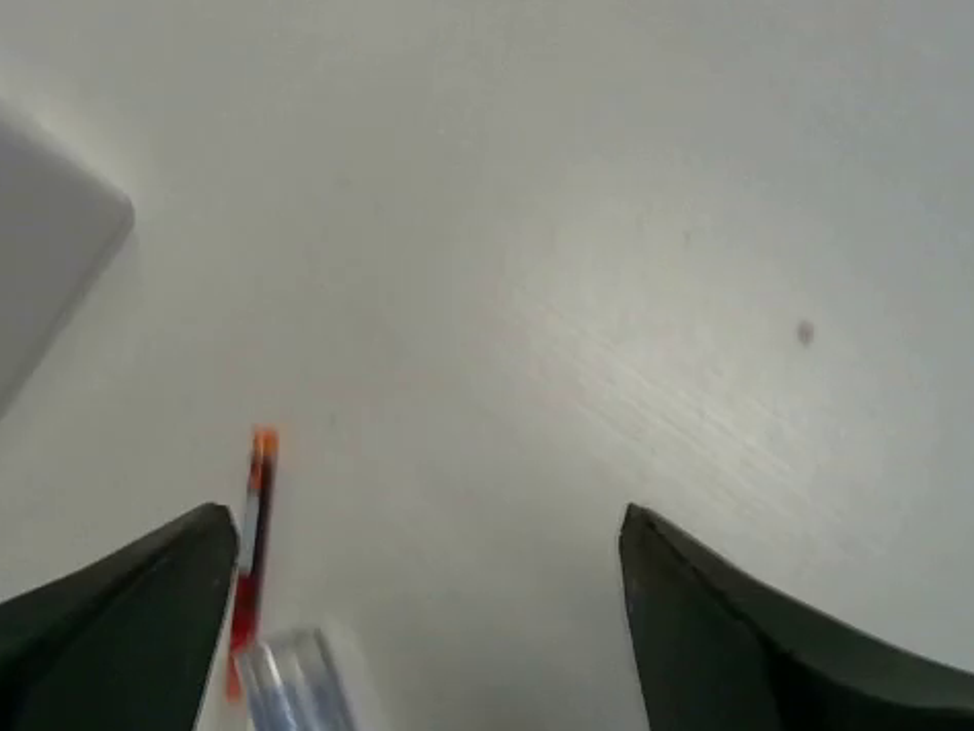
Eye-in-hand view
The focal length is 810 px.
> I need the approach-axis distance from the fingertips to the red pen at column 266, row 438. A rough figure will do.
13 cm or so.
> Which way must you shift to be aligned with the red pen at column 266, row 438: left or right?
Left!
